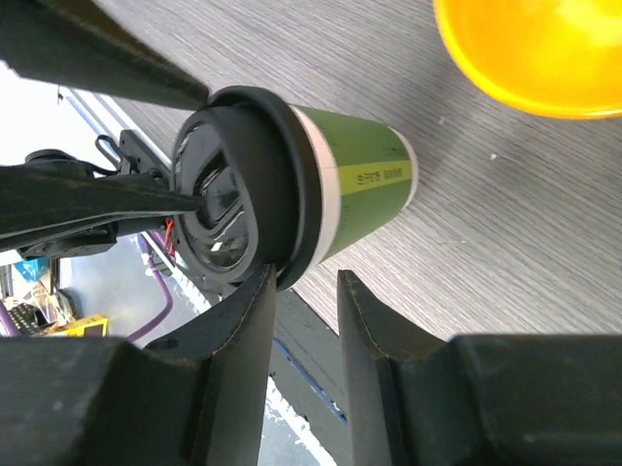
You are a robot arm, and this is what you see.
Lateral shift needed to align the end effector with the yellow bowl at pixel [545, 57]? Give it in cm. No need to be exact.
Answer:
10 cm to the right
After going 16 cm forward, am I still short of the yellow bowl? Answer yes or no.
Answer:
No
